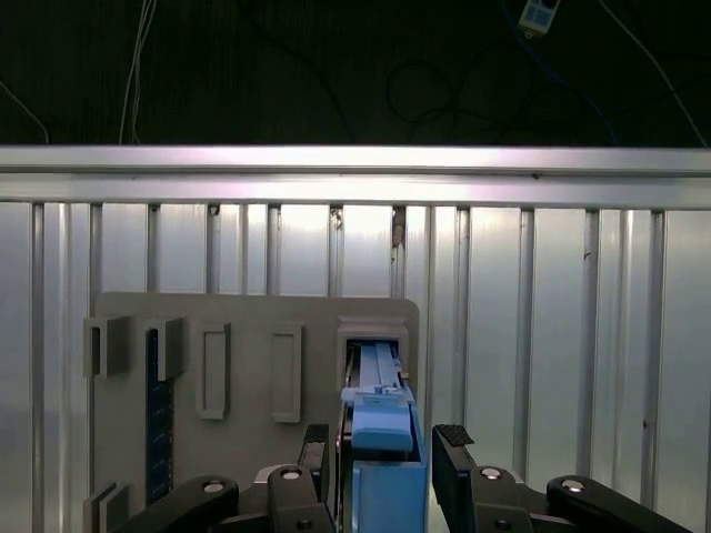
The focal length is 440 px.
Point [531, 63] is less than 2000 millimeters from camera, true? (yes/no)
yes
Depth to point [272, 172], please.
281 millimeters
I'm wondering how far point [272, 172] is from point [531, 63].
1007 millimeters
